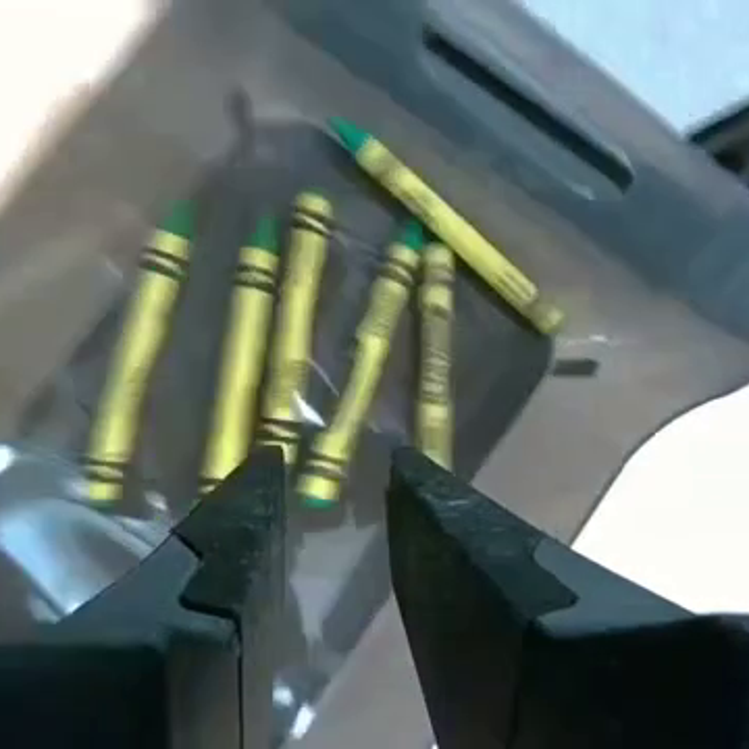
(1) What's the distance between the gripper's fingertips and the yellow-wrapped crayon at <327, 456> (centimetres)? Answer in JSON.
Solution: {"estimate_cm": 8.6}
